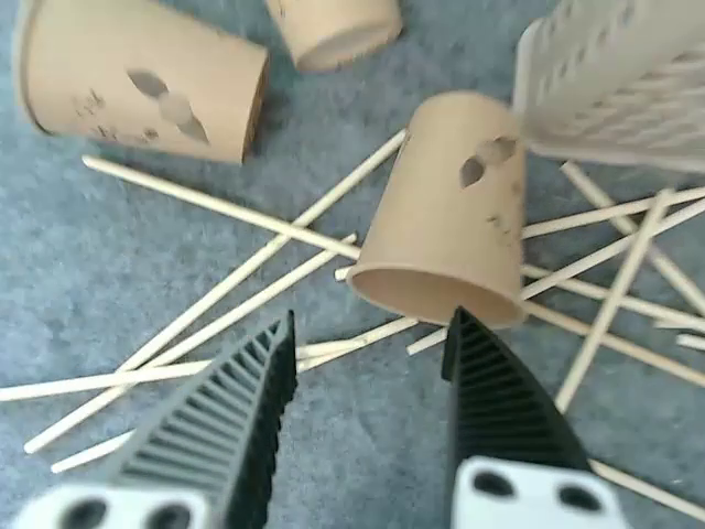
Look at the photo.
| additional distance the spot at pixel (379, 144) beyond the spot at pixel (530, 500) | 0.18 m |
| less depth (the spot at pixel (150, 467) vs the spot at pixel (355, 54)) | the spot at pixel (150, 467) |
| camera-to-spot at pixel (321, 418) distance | 0.25 m |
